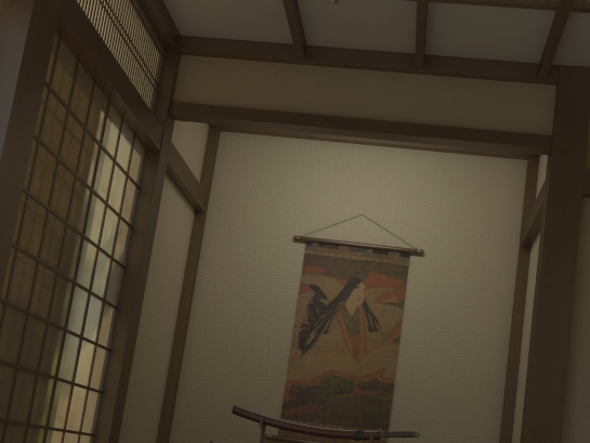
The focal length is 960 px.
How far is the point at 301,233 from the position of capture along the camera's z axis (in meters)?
7.15

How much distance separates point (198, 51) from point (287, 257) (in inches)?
70.3

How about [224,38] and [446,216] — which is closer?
[224,38]

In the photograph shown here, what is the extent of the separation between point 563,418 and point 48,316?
9.31 ft

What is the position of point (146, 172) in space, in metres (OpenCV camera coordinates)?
(-0.91, -0.30, 5.86)

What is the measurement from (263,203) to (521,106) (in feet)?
7.25

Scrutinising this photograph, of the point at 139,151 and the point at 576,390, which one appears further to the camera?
the point at 139,151

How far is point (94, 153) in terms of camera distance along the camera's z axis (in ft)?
16.5

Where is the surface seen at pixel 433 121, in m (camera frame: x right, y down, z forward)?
(0.83, -0.59, 5.83)

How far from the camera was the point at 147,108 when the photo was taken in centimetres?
557

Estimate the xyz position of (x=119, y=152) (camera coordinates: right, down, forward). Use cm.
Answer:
(-99, -39, 542)

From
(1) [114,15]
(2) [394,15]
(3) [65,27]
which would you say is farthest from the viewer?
(2) [394,15]

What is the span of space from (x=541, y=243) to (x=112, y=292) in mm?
2493

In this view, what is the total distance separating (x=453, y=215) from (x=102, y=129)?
9.70 feet

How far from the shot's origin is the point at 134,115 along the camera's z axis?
5344 mm

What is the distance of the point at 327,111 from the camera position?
233 inches

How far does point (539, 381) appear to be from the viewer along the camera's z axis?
5.28m

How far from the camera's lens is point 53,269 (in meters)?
4.61

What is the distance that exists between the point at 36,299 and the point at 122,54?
5.14 ft

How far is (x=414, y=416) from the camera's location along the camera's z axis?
6.71 metres

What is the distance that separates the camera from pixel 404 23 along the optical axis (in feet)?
18.1

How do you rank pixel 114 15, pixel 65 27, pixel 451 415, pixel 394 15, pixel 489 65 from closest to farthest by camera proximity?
pixel 65 27
pixel 114 15
pixel 394 15
pixel 489 65
pixel 451 415

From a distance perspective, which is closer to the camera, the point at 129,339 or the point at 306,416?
the point at 129,339
